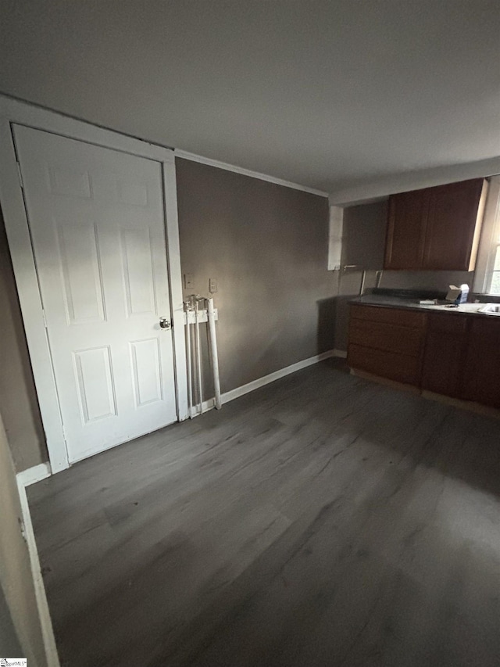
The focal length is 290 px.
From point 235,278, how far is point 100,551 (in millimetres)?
2247

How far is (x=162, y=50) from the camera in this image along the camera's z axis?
4.01 feet

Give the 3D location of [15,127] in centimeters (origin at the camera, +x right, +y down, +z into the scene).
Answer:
(-130, -114, 162)

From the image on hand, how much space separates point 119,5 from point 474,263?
11.1 feet

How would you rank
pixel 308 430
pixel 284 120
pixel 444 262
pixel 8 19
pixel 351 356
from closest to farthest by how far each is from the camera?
pixel 8 19 < pixel 284 120 < pixel 308 430 < pixel 444 262 < pixel 351 356

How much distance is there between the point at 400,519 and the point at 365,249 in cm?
319

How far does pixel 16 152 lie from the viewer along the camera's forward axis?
164 centimetres

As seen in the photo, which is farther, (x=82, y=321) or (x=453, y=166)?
(x=453, y=166)

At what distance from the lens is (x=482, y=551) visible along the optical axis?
142 centimetres

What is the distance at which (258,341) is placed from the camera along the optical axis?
3252 millimetres

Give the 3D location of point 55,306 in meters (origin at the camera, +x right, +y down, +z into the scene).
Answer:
(-1.24, -0.17, 1.86)

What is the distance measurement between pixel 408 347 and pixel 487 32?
97.1 inches

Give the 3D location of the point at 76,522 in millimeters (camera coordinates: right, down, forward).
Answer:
(-960, 1044, 1615)

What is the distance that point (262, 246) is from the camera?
3074 mm

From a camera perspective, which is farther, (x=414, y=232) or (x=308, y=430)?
(x=414, y=232)

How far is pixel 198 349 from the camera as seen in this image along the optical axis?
2688mm

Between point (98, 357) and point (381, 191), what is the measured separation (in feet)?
10.8

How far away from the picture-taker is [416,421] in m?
2.59

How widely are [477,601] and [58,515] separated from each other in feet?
6.81

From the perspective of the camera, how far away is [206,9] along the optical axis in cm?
103

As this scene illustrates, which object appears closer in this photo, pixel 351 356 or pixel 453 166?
pixel 453 166

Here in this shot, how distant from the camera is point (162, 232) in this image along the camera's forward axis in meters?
2.28

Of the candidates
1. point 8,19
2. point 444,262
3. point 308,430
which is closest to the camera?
point 8,19
